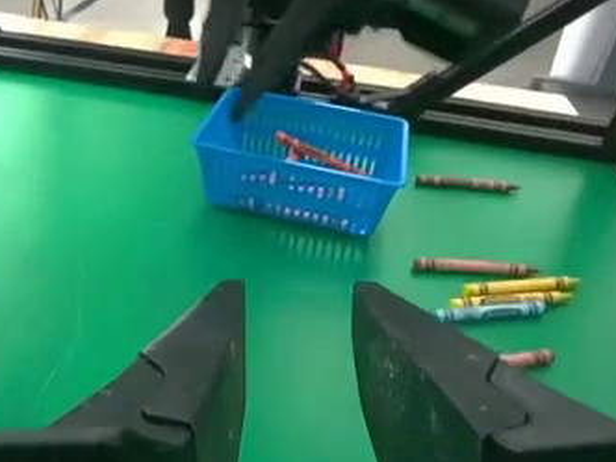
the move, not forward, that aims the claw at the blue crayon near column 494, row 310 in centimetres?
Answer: right: 15 / down: 14
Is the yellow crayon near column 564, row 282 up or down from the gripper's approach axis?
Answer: down
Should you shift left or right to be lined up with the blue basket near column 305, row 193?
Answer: right
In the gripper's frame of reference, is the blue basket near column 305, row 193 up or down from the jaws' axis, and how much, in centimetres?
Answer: down: 9
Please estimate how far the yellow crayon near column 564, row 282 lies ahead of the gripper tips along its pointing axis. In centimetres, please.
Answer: 27
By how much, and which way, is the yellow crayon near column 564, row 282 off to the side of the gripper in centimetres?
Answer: right: 21
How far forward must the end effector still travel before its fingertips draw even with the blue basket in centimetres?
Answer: 31
